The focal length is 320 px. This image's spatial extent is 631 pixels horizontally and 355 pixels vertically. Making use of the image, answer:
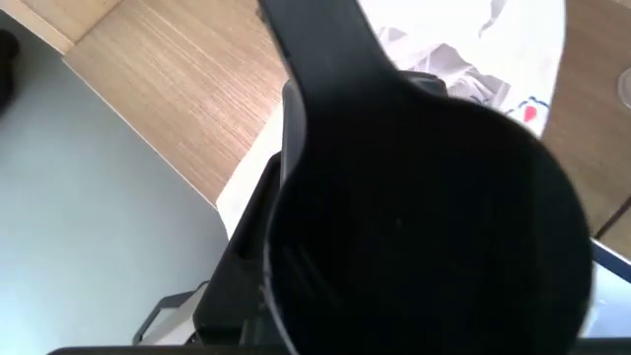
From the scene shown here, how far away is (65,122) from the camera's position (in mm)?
1223

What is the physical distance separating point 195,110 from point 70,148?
3.628 ft

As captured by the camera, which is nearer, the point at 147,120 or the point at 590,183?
the point at 590,183

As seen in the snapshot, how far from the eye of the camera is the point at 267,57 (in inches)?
15.73

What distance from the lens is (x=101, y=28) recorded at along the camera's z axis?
439 millimetres

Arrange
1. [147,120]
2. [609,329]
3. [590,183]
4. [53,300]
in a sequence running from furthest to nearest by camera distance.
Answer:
[53,300] → [147,120] → [590,183] → [609,329]

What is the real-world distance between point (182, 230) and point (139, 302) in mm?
253

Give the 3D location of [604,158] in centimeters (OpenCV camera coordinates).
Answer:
(29.5, -1.7, 32.5)

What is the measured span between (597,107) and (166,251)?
3.617 ft

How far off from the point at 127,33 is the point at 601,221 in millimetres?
594

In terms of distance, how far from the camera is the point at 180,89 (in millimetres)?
399

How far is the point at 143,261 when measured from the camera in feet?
3.393

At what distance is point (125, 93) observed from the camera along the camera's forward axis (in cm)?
40.6

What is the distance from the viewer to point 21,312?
3.343 ft

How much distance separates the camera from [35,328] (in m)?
1.002

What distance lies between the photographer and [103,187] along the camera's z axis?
1130 millimetres

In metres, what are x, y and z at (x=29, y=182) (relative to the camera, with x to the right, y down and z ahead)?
(-1.031, 0.029, 1.149)

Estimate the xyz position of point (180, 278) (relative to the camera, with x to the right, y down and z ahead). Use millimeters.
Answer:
(-435, 337, 1040)

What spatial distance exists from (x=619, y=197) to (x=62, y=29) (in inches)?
26.14

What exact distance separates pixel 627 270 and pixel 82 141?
147.3cm

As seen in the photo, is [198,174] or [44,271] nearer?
[198,174]

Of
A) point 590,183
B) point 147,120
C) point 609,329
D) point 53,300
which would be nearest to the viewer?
point 609,329

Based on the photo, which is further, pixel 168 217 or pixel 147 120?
pixel 168 217
